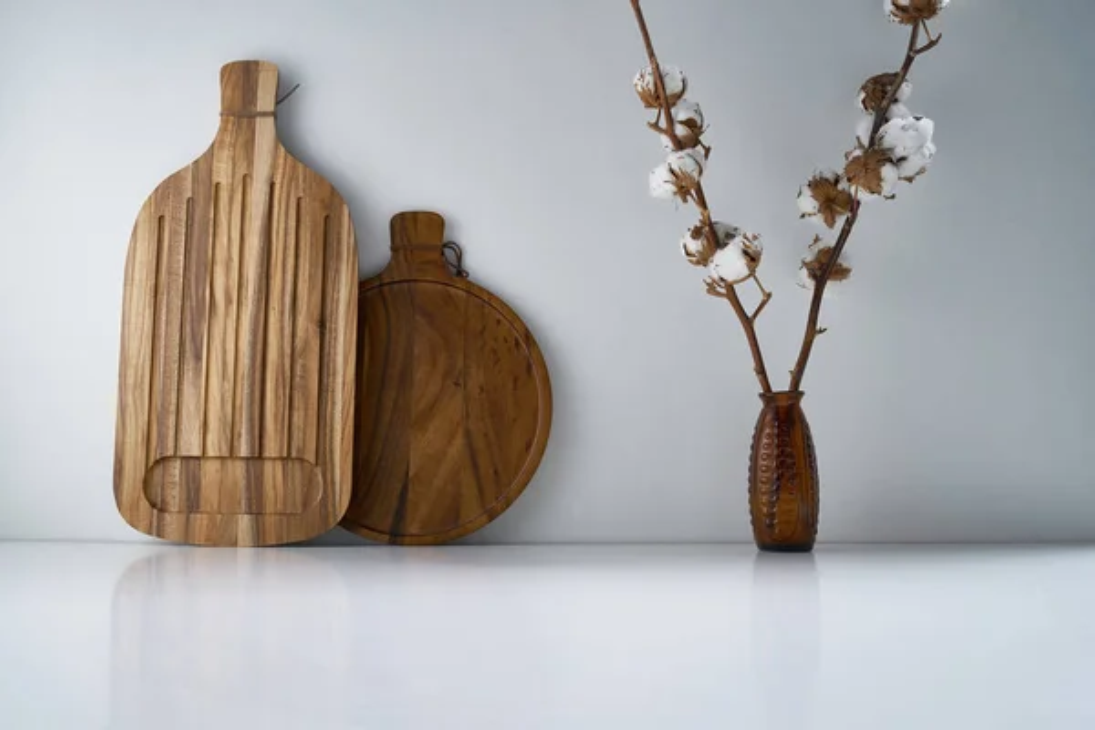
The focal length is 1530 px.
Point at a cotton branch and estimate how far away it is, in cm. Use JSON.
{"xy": [856, 205], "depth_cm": 141.9}
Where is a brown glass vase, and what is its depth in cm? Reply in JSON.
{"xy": [783, 477], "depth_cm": 138.3}
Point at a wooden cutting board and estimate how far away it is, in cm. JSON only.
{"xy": [239, 342], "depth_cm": 143.4}
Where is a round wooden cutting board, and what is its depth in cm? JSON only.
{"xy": [440, 398], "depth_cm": 146.0}
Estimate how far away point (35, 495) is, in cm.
146.0
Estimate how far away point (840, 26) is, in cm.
154.8
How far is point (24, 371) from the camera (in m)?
1.471
